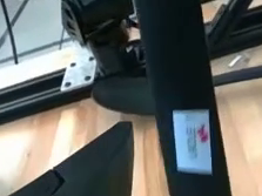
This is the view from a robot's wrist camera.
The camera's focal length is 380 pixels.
Prompt: Let me know the depth of the spot at (146, 107).
Response: Approximately 17.6 in.

Prompt: Let me know the depth of the spot at (117, 164).
Response: Approximately 3.3 in.

Prompt: Let me know the depth of the spot at (251, 179).
Response: Approximately 13.2 in.

Prompt: Let me know the depth of the spot at (16, 116).
Response: Approximately 22.0 in.

Prompt: Let me know the depth of the spot at (47, 190).
Response: Approximately 2.7 in.

Prompt: Let me know the depth of the spot at (102, 190).
Response: Approximately 3.0 in.

